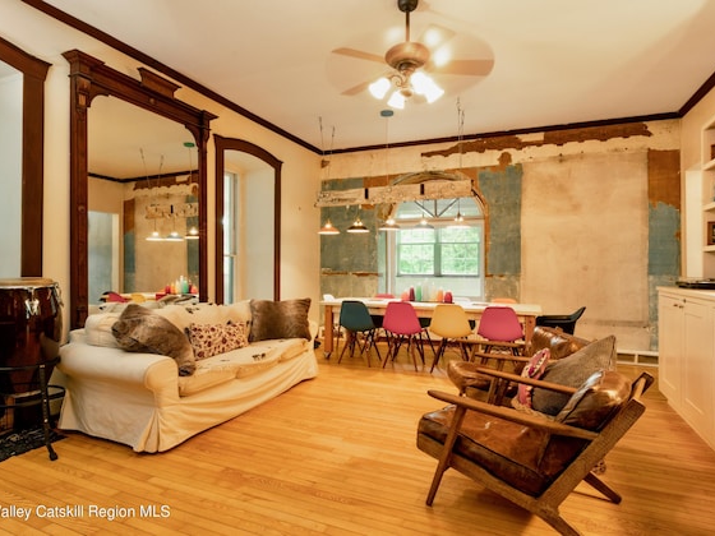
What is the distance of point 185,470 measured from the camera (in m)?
2.58

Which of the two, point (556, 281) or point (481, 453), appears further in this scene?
point (556, 281)

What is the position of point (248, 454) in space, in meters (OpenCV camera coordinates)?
(-0.74, 1.26, 2.81)

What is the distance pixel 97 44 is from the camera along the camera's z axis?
352cm

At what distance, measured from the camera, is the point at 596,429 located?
184 cm

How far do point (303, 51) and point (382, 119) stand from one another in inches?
82.8

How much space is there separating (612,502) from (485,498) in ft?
2.23

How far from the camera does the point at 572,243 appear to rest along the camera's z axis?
6001 mm

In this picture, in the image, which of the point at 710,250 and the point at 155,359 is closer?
the point at 155,359

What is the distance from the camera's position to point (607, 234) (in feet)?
19.2

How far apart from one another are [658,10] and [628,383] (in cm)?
307

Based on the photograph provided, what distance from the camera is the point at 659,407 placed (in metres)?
3.94

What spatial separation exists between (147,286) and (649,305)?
6.17 meters

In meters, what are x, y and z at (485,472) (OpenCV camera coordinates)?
(0.63, 1.01, 2.08)

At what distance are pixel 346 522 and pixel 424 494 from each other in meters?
0.51

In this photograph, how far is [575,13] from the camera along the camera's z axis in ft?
11.0

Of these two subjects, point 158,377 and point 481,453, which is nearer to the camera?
point 481,453

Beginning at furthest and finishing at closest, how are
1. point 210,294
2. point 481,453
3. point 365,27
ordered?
point 210,294 → point 365,27 → point 481,453

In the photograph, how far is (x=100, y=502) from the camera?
7.25ft

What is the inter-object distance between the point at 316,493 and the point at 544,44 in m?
4.05

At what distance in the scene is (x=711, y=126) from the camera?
12.4 ft

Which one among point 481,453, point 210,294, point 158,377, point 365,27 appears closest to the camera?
point 481,453

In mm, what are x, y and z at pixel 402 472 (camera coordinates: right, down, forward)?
(278, 1274, 2620)
